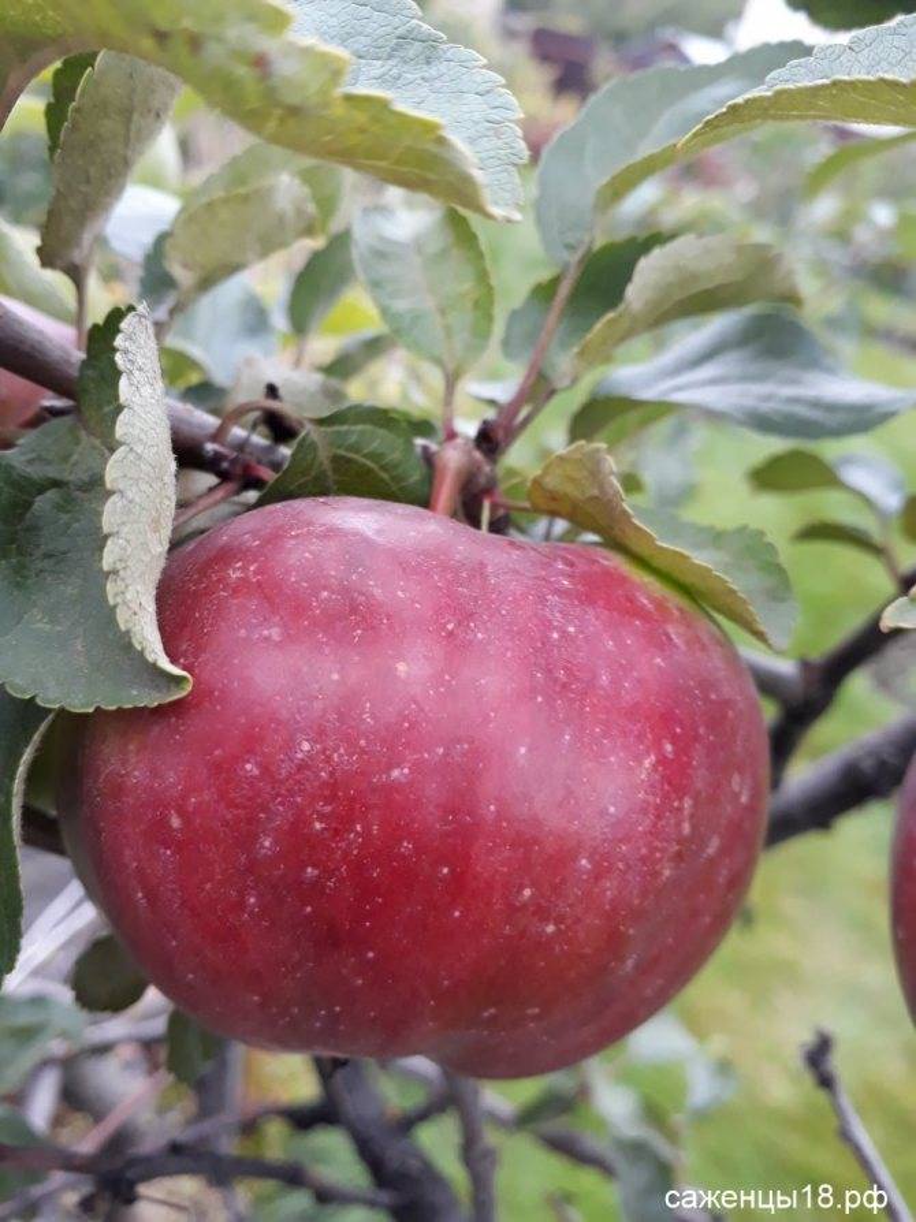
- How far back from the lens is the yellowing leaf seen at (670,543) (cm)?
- ~24.7 centimeters.
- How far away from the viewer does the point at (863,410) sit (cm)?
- ~27.2 centimeters.
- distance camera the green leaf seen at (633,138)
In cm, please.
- ~26.6 centimeters.
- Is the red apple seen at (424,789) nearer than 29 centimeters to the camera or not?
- Yes.
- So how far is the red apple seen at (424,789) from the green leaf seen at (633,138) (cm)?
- ~11.5 centimeters.
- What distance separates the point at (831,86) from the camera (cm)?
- ~18.8 centimeters.
